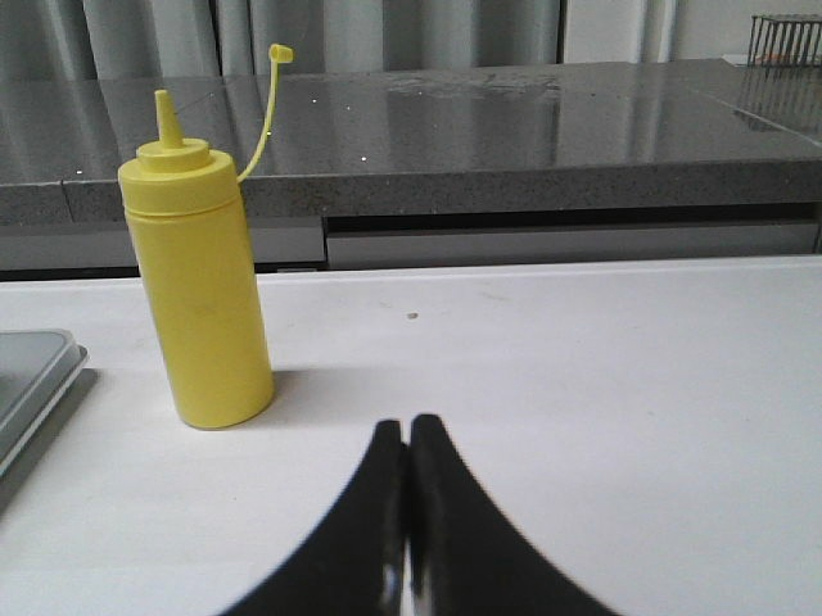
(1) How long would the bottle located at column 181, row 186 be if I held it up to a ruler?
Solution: 20.0 cm
